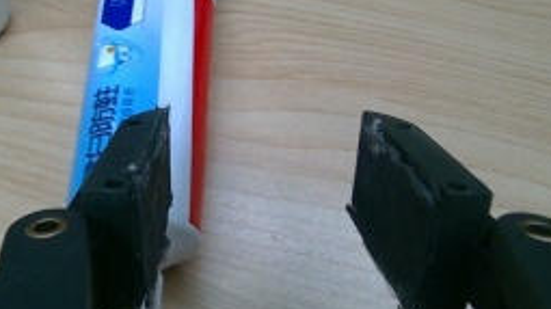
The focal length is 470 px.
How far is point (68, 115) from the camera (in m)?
0.18
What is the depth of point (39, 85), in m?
0.18
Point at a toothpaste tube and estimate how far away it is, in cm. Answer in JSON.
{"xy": [148, 70], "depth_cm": 14.4}
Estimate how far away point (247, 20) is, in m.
0.21
